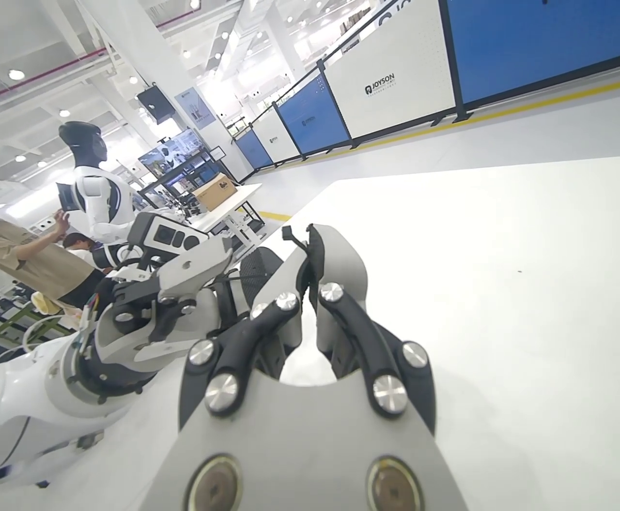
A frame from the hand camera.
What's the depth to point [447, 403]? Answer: 7.4 in.
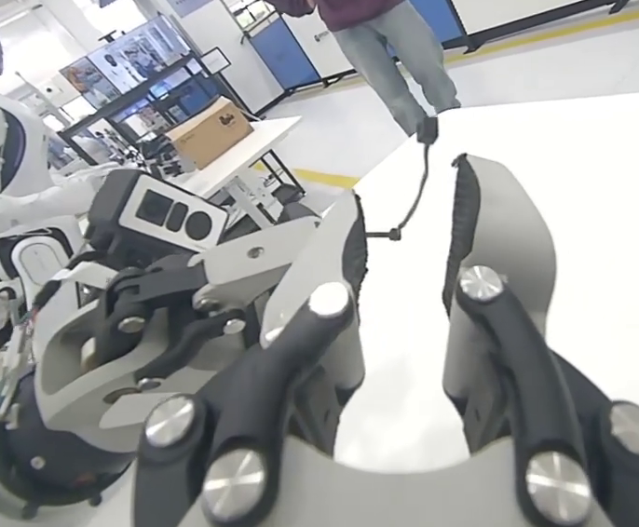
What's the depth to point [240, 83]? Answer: 200.1 in.
